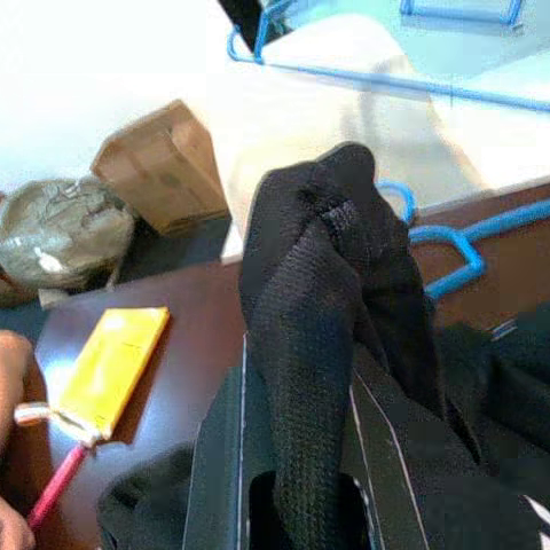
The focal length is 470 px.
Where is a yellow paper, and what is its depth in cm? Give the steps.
Position in the image: (117, 352)
Endpoints: (80, 424), (137, 309)
Size in the image = √((137 - 80)² + (424 - 309)²) = 128 px
Actual size ≈ 13.8 cm
Depth = focal length × actual size / size in the image = 470 × 13.8 / 128 = 50.7 cm
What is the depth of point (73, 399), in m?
0.511
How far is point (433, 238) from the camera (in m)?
0.360
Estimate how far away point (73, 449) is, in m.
0.477
